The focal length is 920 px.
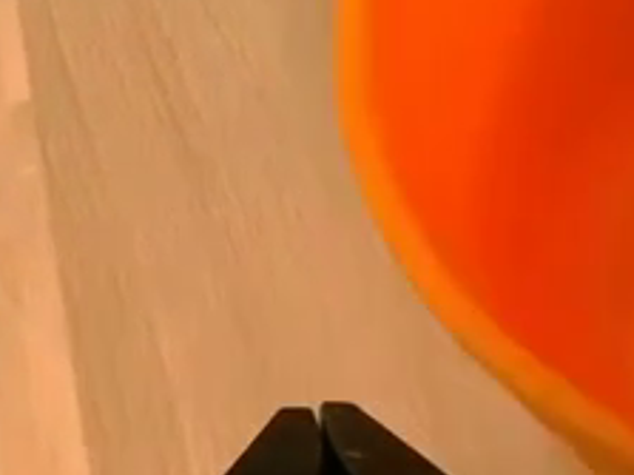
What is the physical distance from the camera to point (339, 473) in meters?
0.09

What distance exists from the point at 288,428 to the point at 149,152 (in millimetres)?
119

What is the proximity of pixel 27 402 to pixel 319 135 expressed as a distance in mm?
226

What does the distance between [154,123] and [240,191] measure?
0.03m

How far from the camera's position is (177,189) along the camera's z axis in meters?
0.20

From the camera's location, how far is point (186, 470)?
176 millimetres

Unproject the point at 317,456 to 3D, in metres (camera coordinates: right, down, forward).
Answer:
(0.000, 0.021, 0.088)

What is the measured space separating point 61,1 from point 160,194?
65mm

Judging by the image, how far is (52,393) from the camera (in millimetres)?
358

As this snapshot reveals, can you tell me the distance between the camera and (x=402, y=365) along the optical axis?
0.549 ft

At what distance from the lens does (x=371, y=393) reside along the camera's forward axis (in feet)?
0.55

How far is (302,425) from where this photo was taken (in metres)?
0.10

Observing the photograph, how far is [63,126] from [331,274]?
7.9 centimetres

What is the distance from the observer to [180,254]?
0.19 metres

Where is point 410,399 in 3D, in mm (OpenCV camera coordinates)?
(16, 29, 165)

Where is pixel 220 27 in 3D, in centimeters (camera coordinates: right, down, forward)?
(-2.2, -4.7, 20.6)

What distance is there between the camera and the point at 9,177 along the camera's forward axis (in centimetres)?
40.3
